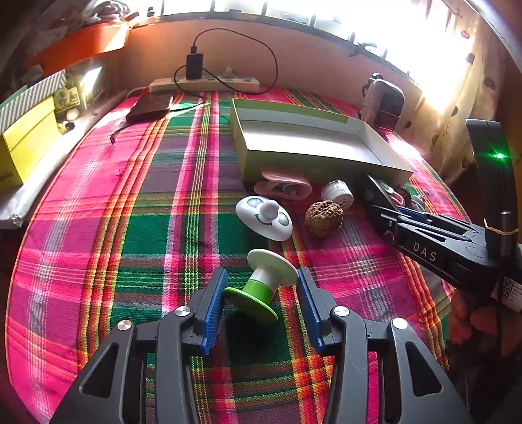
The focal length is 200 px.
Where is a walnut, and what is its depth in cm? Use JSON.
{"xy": [323, 218], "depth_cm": 14.4}
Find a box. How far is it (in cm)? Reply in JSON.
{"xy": [327, 146], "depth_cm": 26.9}
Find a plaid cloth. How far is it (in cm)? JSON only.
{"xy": [133, 225], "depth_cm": 13.8}
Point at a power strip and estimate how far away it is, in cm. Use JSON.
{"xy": [247, 84], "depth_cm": 38.0}
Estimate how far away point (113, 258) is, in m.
0.117
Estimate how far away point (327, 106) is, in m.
0.444
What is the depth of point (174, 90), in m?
0.339
